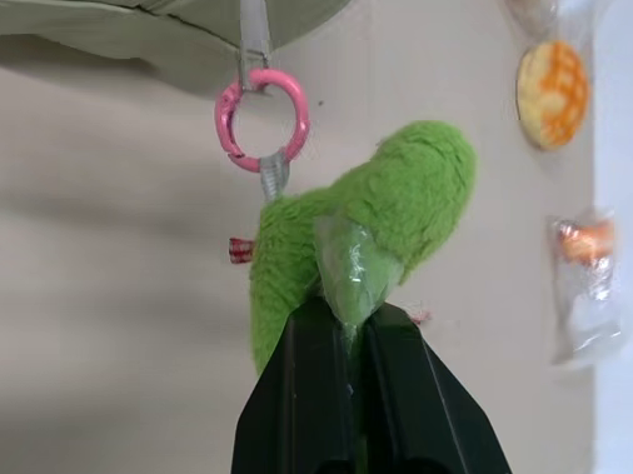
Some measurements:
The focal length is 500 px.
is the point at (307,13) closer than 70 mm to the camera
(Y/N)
N
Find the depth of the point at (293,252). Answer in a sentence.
The depth is 100 mm.
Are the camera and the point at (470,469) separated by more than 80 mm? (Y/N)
N
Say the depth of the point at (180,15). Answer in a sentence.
Its depth is about 156 mm.
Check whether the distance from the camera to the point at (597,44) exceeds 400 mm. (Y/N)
Y
